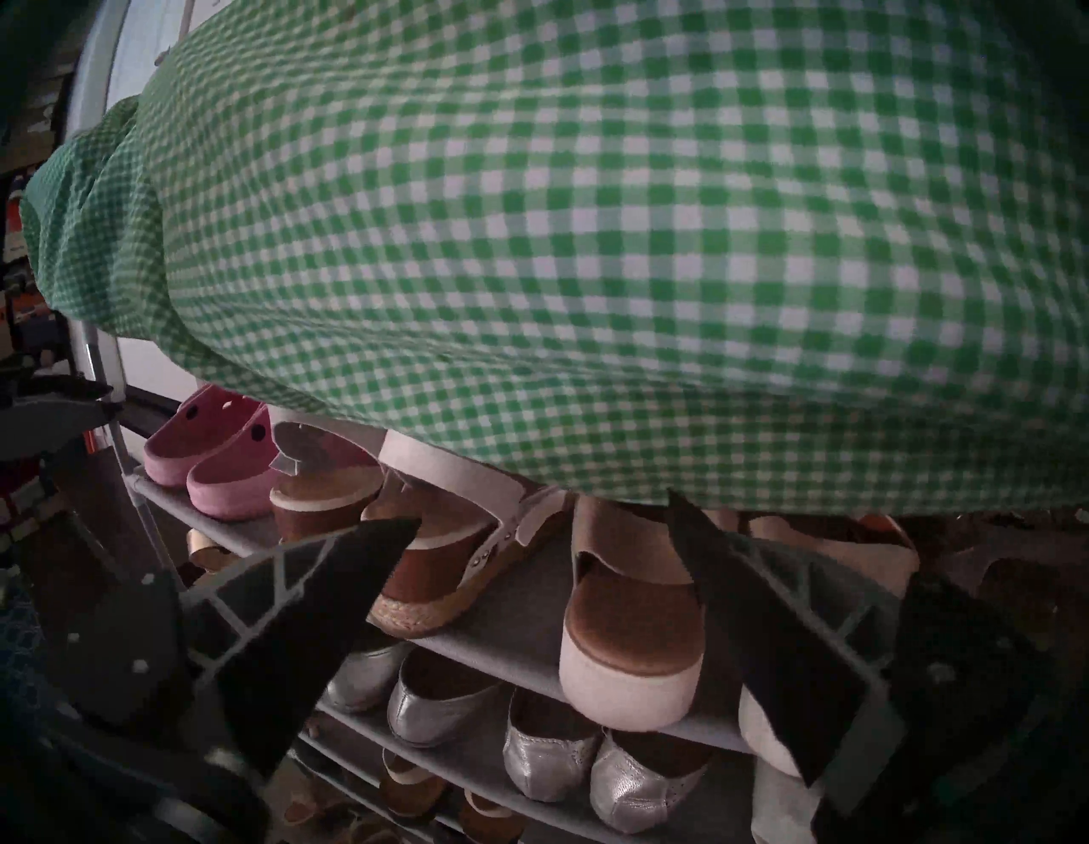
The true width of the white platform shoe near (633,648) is 0.062 metres.
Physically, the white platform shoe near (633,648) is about 0.095 metres in length.
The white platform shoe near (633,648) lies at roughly 0.157 metres from the camera.
